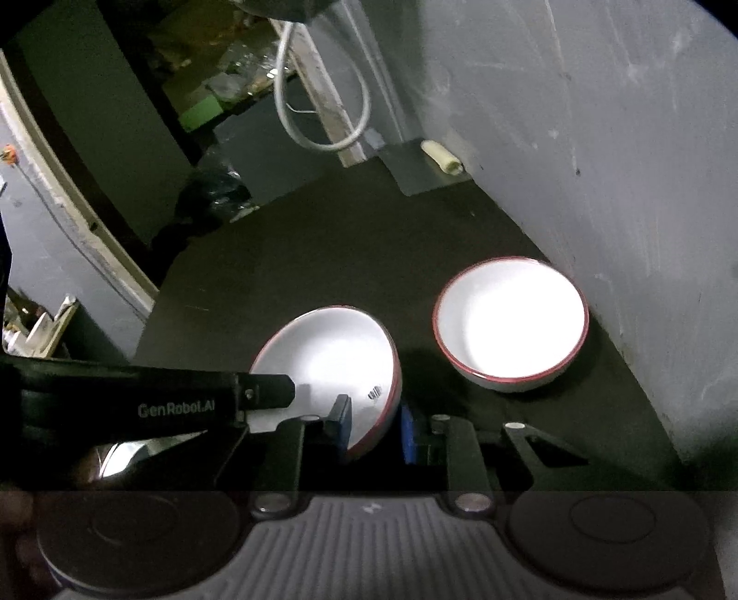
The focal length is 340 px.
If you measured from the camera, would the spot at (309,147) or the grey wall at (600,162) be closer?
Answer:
The grey wall at (600,162)
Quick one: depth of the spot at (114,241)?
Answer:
77.7 cm
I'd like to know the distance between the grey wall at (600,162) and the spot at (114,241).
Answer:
109.5 cm
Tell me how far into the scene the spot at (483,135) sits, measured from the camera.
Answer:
26.5 cm
